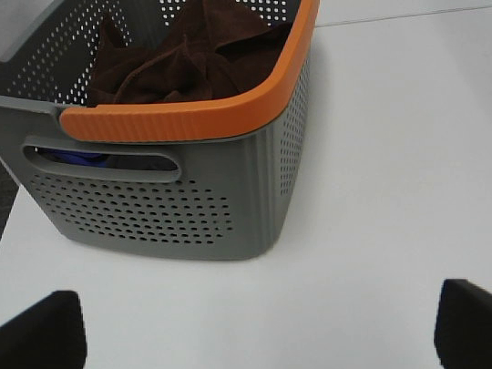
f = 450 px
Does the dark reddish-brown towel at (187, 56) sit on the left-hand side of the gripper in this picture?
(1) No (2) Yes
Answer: (2) Yes
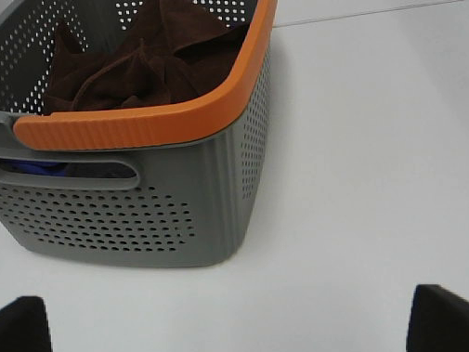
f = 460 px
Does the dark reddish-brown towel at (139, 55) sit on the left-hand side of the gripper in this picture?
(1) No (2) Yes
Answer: (2) Yes
